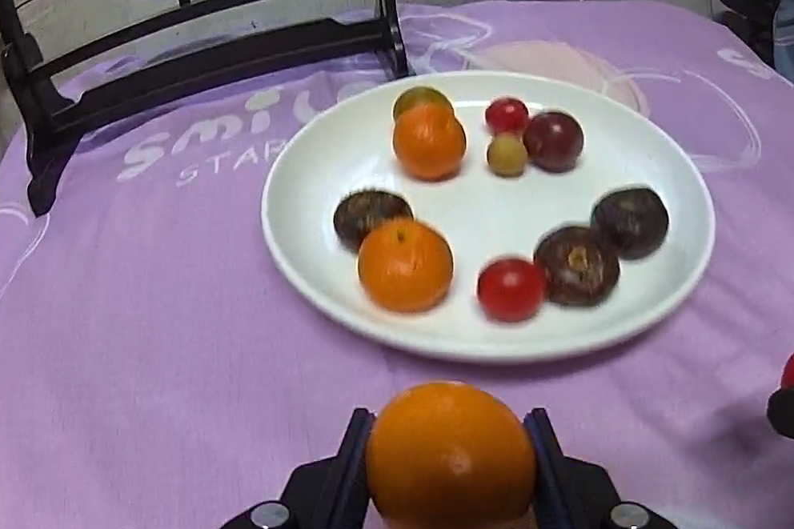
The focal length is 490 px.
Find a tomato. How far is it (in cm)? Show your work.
Position in the image: (510, 286)
Edge pixels: (476, 290), (546, 290)
Apparent span = 546 - 476 = 70 px
True span ~ 3.1 cm
Distance from the camera = focal length * true span / apparent span = 490 * 3.1 / 70 = 21.7 cm
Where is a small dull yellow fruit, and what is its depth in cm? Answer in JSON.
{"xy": [505, 153], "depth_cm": 28.8}
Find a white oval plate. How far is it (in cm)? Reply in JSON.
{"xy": [487, 218], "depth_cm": 28.0}
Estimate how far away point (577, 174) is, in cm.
30.5
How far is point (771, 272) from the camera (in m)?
0.255
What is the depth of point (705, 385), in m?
0.212
